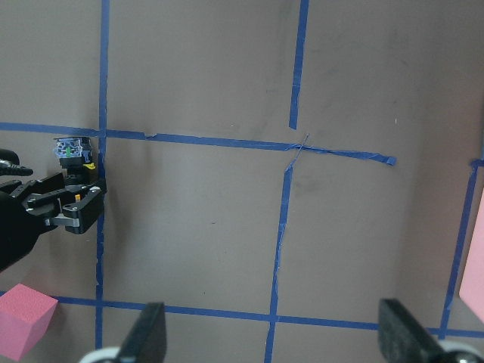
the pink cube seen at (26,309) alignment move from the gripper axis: Left: 295 mm, then down: 135 mm.
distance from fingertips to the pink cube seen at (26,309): 425 mm.
